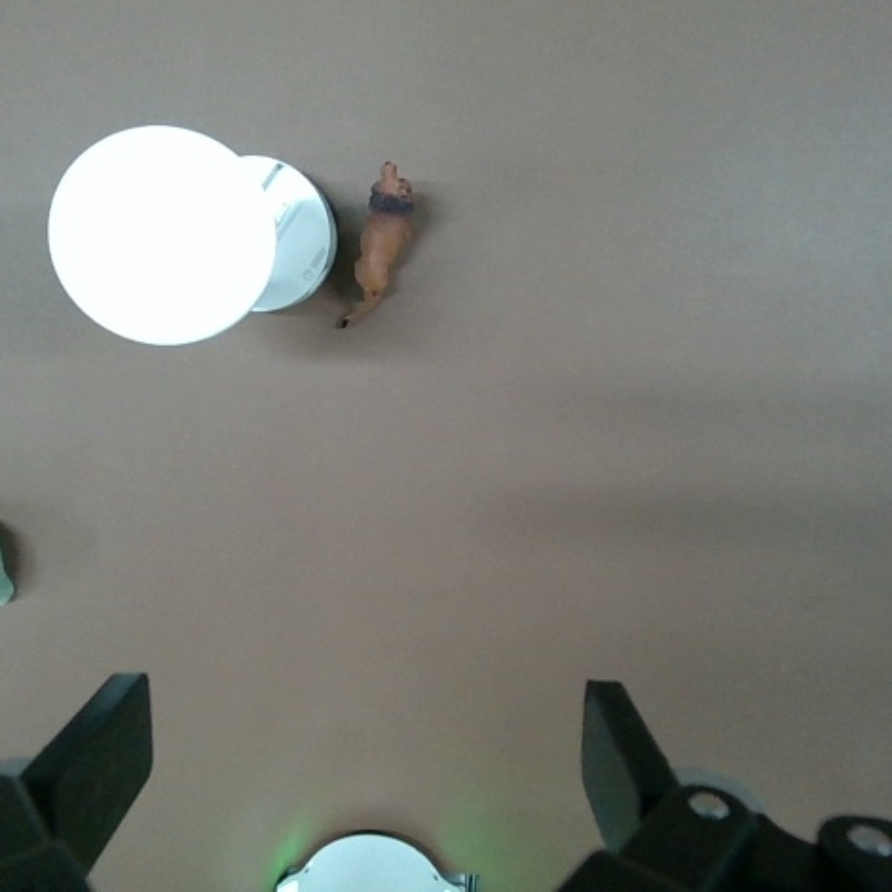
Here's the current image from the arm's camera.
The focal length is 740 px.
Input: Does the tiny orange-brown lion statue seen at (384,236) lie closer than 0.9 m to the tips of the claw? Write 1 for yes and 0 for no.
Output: 1
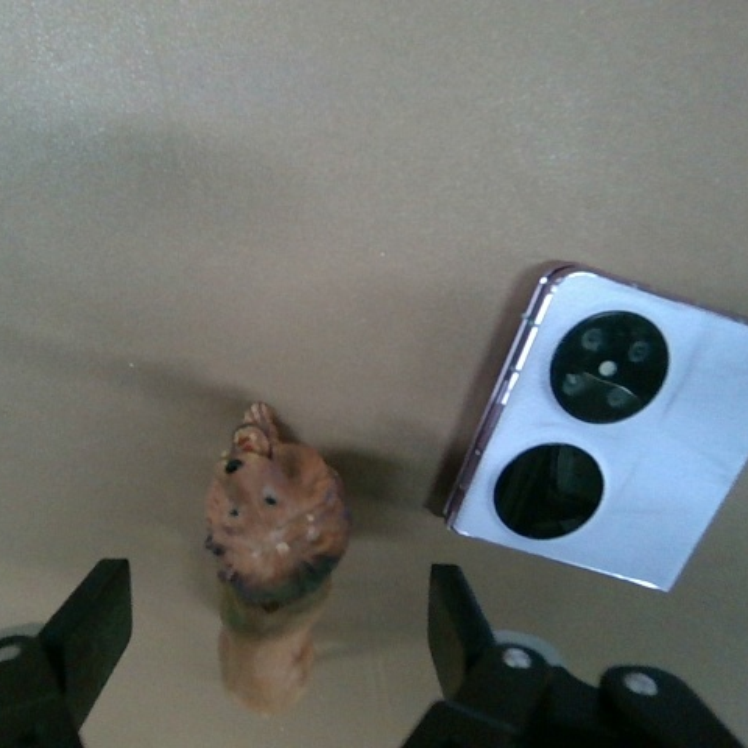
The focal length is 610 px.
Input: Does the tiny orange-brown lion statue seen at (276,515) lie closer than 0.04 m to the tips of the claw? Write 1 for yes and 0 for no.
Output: 0
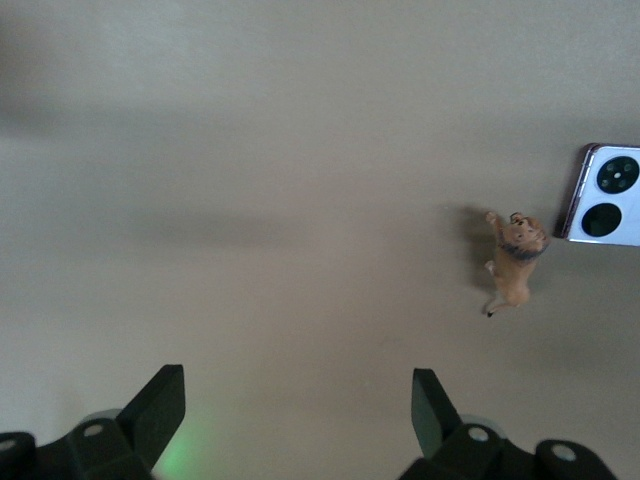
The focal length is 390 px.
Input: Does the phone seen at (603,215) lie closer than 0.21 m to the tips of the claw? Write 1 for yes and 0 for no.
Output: 0
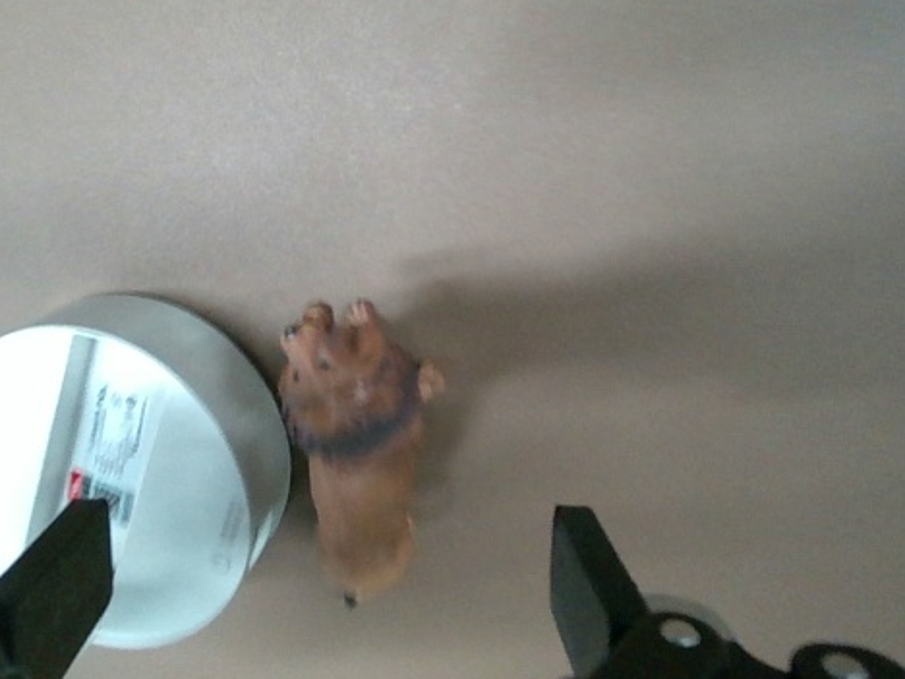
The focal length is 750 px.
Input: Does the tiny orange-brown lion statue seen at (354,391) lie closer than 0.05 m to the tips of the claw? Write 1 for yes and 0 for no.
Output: 1
